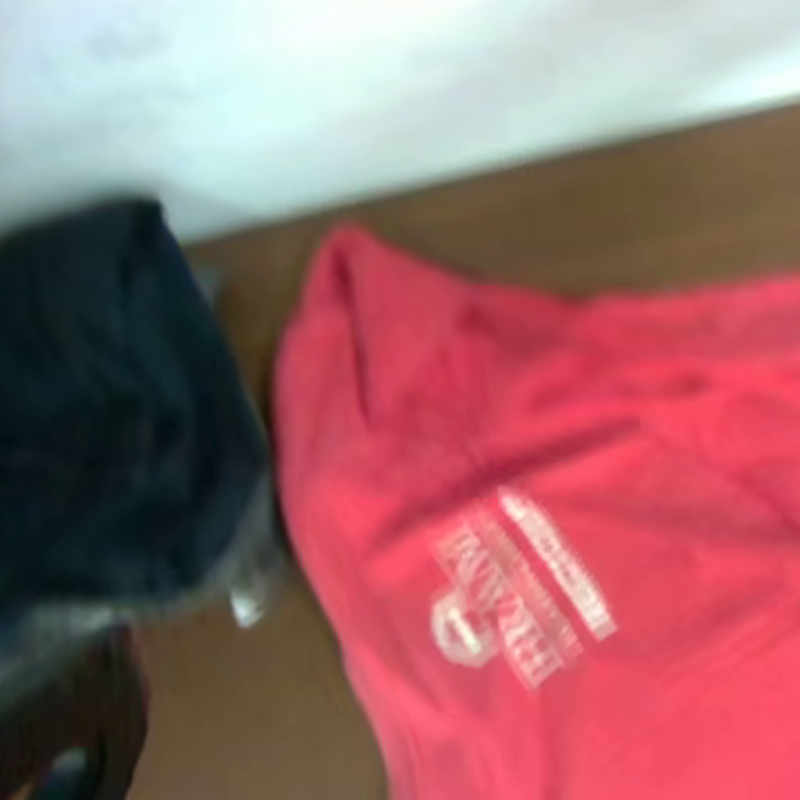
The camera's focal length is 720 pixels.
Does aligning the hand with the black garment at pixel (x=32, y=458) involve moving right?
no
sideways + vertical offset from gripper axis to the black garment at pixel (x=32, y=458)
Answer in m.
left 0.265 and down 0.135
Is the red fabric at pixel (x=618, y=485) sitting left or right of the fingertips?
right
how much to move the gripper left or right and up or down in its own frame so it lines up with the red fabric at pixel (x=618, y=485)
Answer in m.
right 0.075 and down 0.176
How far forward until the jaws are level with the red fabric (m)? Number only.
0.316
